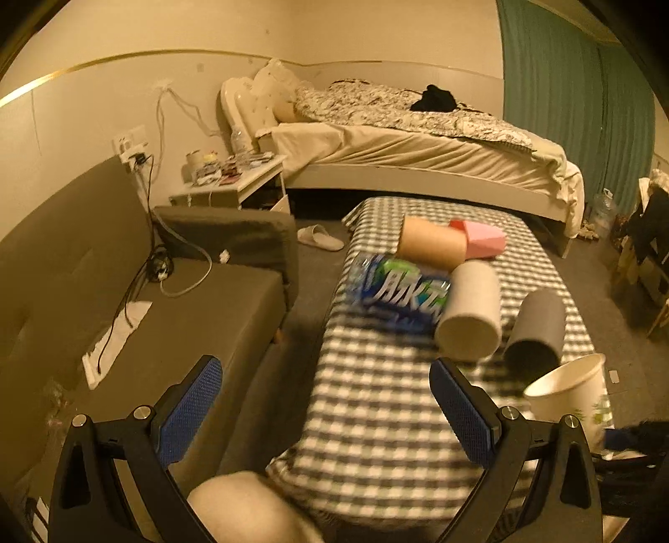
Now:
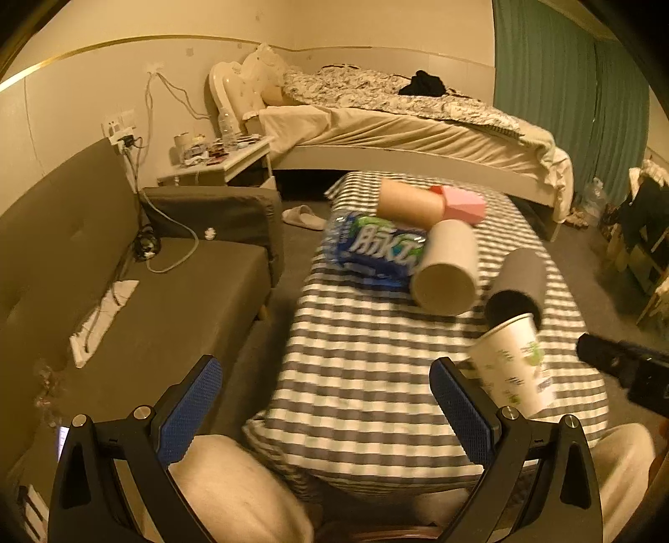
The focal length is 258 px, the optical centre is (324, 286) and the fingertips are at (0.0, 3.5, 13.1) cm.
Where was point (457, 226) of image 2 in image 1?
[480, 269]
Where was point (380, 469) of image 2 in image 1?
[400, 511]
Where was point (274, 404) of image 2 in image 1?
[300, 453]
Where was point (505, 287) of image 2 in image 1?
[527, 336]
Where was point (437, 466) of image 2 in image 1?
[453, 506]
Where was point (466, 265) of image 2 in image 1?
[490, 315]
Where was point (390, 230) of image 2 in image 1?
[415, 277]
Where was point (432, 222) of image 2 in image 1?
[454, 263]
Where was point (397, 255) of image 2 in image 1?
[421, 304]
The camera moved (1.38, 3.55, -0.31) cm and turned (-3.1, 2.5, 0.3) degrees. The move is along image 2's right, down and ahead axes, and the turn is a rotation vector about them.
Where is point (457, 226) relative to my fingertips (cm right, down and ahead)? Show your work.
In image 1: (480, 269)
Lens distortion: too large to triangulate
Depth ≈ 26.8 cm
Right of the camera ≈ 15.5 cm
Down from the camera ≈ -7.0 cm
Offset = (right, down, depth) − fingertips = (15.5, -7.0, 26.8) − (0.0, 3.5, 13.1) = (15.5, -10.5, 13.7) cm
Between the fingers? no
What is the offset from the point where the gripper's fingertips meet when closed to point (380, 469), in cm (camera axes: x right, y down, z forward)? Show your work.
In image 1: (400, 511)
Lens distortion: too large to triangulate
Depth ≈ 15.8 cm
Right of the camera ≈ 4.3 cm
Down from the camera ≈ 14.1 cm
Offset = (right, down, depth) − fingertips = (4.3, 14.1, 15.8) − (0.0, 3.5, 13.1) = (4.3, 10.6, 2.7) cm
Between the fingers? no
